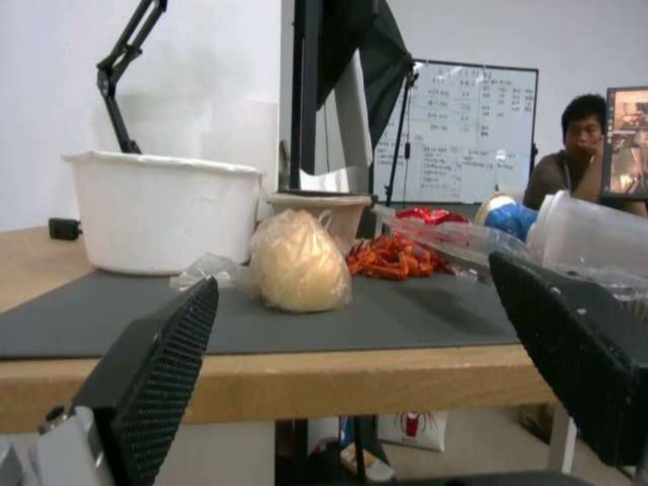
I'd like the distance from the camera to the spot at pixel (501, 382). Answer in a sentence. Along the camera's viewing axis, the spot at pixel (501, 382) is 0.6 feet out.
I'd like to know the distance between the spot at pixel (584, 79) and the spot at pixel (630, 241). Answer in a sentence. The distance separating the spot at pixel (584, 79) and the spot at pixel (630, 241) is roughly 10.9 feet.
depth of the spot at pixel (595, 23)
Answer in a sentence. In camera coordinates, the spot at pixel (595, 23) has a depth of 9.1 feet.
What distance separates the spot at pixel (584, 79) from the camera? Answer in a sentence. The spot at pixel (584, 79) sits 9.3 feet from the camera.
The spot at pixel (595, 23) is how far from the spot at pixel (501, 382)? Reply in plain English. Straight-line distance, the spot at pixel (501, 382) to the spot at pixel (595, 23): 12.2 feet.
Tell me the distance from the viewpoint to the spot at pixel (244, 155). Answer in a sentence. In this image, the depth of the spot at pixel (244, 155) is roughly 2.4 feet.
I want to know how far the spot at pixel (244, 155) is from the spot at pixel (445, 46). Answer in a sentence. From the spot at pixel (244, 155) to the spot at pixel (445, 46) it is 8.2 feet.
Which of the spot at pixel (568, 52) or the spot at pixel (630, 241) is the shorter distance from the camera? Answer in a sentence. Of the spot at pixel (630, 241) and the spot at pixel (568, 52), the one nearer the lens is the spot at pixel (630, 241).
